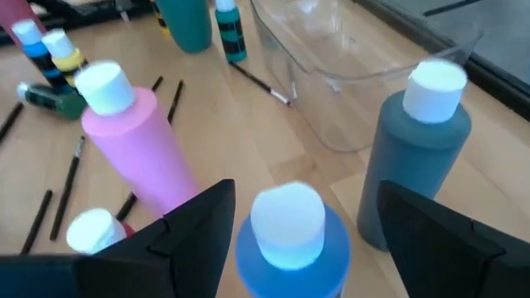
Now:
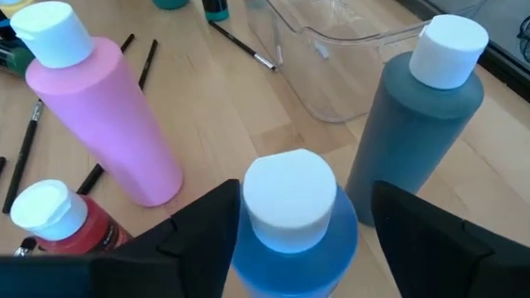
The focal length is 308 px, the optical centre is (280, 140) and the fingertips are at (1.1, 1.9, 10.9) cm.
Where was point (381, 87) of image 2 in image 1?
[380, 123]
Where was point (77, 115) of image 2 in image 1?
[120, 153]
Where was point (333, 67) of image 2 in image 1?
[344, 100]
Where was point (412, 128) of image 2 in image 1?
[411, 158]
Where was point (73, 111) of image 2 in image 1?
[117, 150]
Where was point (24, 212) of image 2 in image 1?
[78, 236]
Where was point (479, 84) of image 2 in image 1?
[467, 117]
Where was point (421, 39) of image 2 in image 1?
[409, 81]
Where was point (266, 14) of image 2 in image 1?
[280, 55]
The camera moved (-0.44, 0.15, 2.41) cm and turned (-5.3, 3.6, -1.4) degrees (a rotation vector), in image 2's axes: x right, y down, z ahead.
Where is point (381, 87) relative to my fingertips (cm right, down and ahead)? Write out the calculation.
Match in image 1: (380, 123)
Lens distortion: small
Corrected for the turn = (380, 123) rotated by (5.3, -3.6, 1.4) degrees = (361, 97)
Parallax in x = 361 − 381 = -20 px
Pixels from centre = 361 − 280 = 81 px
Depth = (focal length × move right − pixels from centre × move ahead) / parallax = (308 × (-0.44) − 81 × 2.41) / (-20) = (-135.52 − 195.21) / (-20) = -330.73 / (-20) = 16.5 cm
Right of the camera = (x − centre x) × depth / focal length = (381 − 280) × 16.5 / 308 = 5.4 cm
Down from the camera = (y − centre y) × depth / focal length = (87 − 140) × 16.5 / 308 = -2.8 cm
From the fingertips = (right, down, depth) − fingertips = (5.4, -2.8, 16.5) − (1.1, 1.9, 10.9) = (4.3, -4.7, 5.6) cm
Between the fingers? no
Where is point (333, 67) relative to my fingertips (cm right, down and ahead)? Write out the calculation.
Match in image 1: (344, 100)
Lens distortion: small
Corrected for the turn = (344, 100) rotated by (5.3, -3.6, 1.4) degrees = (326, 73)
Parallax in x = 326 − 333 = -7 px, too small to triangulate
Depth ≈ 27.2 cm
Right of the camera = (x − centre x) × depth / focal length = (333 − 280) × 27.2 / 308 = 4.7 cm
Down from the camera = (y − centre y) × depth / focal length = (67 − 140) × 27.2 / 308 = -6.4 cm
From the fingertips = (right, down, depth) − fingertips = (4.7, -6.4, 27.2) − (1.1, 1.9, 10.9) = (3.6, -8.3, 16.3) cm
Between the fingers? no
